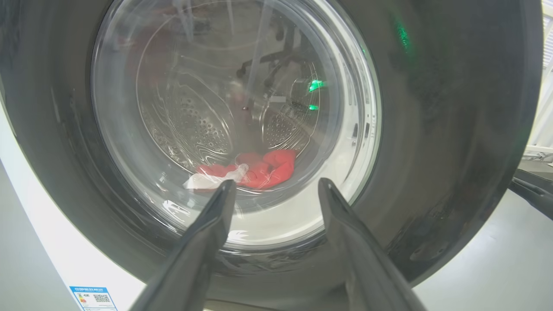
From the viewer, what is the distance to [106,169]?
287mm

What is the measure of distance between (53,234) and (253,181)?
0.332m

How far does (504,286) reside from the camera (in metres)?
0.588

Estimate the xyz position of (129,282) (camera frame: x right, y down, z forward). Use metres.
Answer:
(-0.268, 0.242, 0.378)

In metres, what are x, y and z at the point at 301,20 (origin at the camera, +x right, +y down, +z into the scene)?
(0.031, -0.155, 0.248)

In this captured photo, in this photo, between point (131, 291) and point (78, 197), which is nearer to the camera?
point (78, 197)

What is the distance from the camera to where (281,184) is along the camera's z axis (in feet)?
1.201

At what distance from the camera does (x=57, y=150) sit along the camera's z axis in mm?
235

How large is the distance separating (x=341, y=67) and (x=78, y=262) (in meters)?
0.519

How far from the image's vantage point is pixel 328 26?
24.5cm

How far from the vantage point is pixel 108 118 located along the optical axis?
0.919 ft

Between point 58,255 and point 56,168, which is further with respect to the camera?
point 58,255

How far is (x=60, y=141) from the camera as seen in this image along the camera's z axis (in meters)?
0.237

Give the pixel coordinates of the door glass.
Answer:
[207,108]

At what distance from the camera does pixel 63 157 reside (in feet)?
0.796

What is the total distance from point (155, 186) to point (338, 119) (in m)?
0.293

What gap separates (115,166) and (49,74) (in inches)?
5.32
